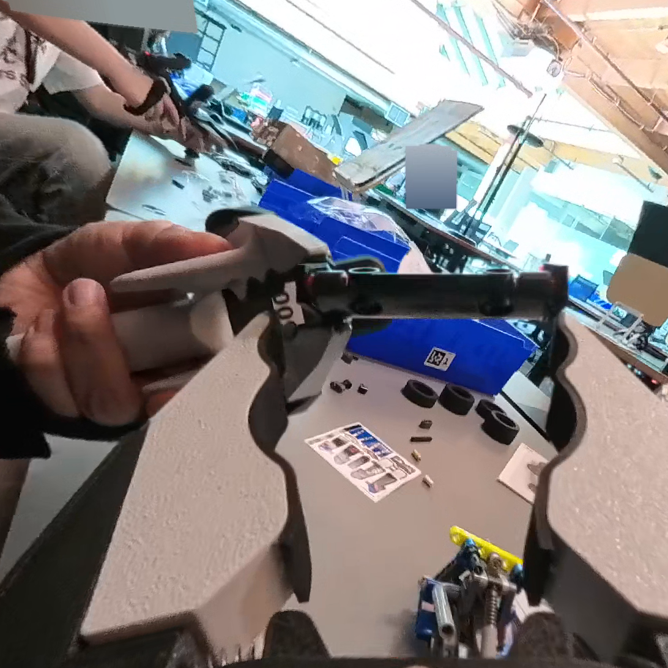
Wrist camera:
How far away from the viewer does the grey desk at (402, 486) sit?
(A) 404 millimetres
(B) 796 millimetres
A

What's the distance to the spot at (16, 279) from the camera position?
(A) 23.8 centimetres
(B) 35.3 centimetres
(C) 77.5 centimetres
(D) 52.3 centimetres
A

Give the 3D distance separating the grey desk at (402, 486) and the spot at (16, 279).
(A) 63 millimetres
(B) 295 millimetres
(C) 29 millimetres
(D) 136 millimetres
B

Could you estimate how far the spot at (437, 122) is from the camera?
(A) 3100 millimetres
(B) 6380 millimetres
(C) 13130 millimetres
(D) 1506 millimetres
D

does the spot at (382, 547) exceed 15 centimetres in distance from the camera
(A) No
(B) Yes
B

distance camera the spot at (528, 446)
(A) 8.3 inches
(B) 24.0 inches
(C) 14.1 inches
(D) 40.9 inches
B

